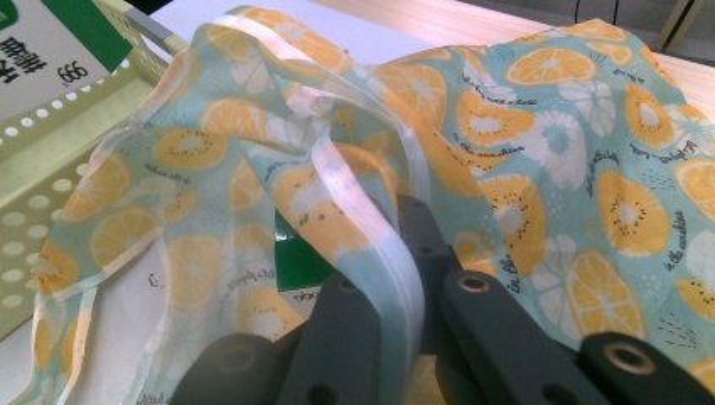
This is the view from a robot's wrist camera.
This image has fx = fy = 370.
How far back from the lens is pixel (x=648, y=237) (meters)? Answer: 0.207
How far back from the lens is pixel (x=274, y=32) (meters)? Answer: 0.128
How far back from the lens is pixel (x=648, y=75) (meters)? Answer: 0.254
How far back from the lens is pixel (x=263, y=61) (meters)? Answer: 0.125
How far back from the lens is pixel (x=604, y=203) (meters)? Answer: 0.216
How far back from the lens is pixel (x=621, y=323) (meters)? Answer: 0.187
